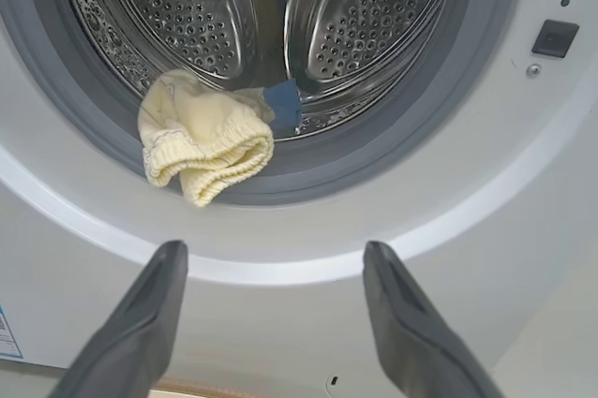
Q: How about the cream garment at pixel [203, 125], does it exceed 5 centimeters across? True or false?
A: true
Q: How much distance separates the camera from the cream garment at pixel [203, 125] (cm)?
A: 35.3
